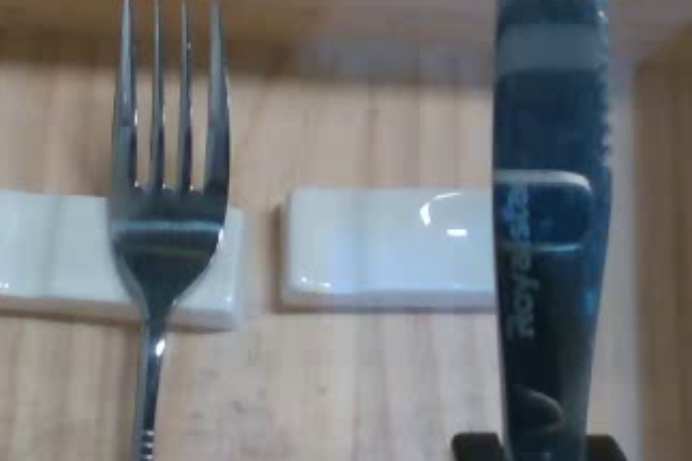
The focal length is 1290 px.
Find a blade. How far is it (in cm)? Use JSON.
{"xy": [549, 24], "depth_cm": 16.4}
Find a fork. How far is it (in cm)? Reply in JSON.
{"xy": [163, 228], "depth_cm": 36.5}
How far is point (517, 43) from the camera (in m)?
0.17
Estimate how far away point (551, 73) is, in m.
0.16
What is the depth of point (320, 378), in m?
0.38
